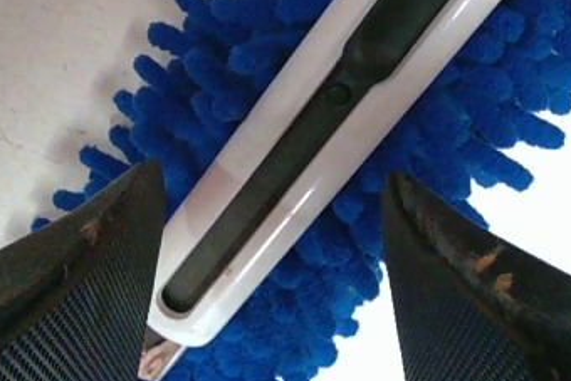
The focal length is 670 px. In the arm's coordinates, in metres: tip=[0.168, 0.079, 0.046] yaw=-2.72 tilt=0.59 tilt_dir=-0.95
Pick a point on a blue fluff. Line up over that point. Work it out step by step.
Blue fluff: pixel (553, 31)
Where the gripper would land: (276, 173)
Error right in the picture ~ 0.059 m
Error up in the picture ~ 0.035 m
Picture right, in the arm's axes = (cos(yaw), sin(yaw)) = (cos(-2.72), sin(-2.72)) = (-0.912, -0.409)
Picture up, in the arm's axes = (-sin(yaw), cos(yaw)) = (0.409, -0.912)
Move = error right * picture right + error up * picture up = 0.059 * (-0.912, -0.409) + 0.035 * (0.409, -0.912) = (-0.039, -0.056) m
Target = tip + move = (0.168, 0.079) + (-0.039, -0.056) = (0.129, 0.023) m
Distance to move = sqrt((-0.039)**2 + (-0.056)**2) = 0.068 m
Already lined up (within 0.02 m)? 0.068 >= 0.02, so no
